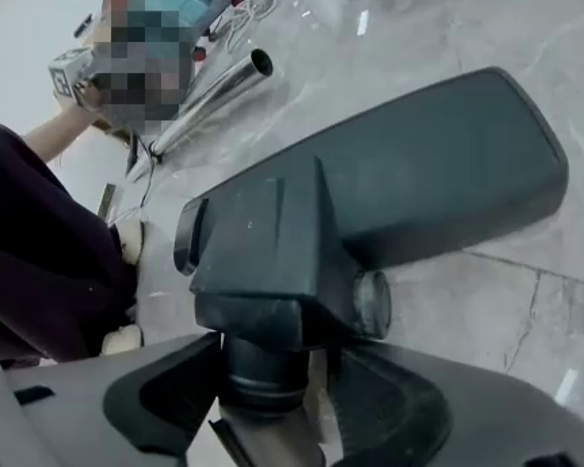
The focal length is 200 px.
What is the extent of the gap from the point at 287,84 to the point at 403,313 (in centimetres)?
23.7

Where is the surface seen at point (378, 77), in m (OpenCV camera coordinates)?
(0.068, -0.118, 0.130)

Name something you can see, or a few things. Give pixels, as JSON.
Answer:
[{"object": "nozzle", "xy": [378, 210]}, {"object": "wand", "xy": [222, 88]}]

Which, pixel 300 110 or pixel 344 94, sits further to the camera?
pixel 300 110

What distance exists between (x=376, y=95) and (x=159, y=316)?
0.366 metres

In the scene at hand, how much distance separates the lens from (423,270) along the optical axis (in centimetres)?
9.3

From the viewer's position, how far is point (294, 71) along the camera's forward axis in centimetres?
19.6

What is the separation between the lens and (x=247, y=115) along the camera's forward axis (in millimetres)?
233

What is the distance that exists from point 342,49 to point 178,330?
36.1cm

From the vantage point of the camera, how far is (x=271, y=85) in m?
0.216

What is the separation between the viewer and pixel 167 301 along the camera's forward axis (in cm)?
24.7

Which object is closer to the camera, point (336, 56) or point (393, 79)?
point (393, 79)

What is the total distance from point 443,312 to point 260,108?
253 millimetres

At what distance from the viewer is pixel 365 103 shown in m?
0.134

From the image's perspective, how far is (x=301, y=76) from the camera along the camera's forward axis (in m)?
0.187

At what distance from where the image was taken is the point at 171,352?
66 mm

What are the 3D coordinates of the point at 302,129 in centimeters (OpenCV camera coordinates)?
(1.1, -9.2, 17.0)
